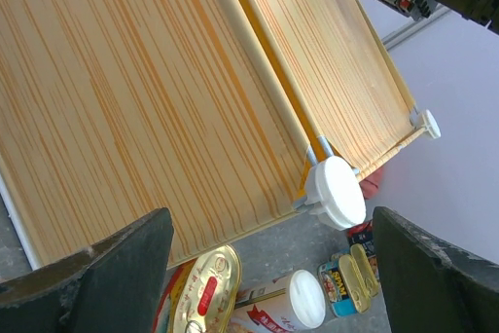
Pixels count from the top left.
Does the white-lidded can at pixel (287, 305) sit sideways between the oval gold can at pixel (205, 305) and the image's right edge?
yes
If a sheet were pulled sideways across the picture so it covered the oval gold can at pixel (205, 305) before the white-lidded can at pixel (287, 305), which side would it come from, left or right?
left
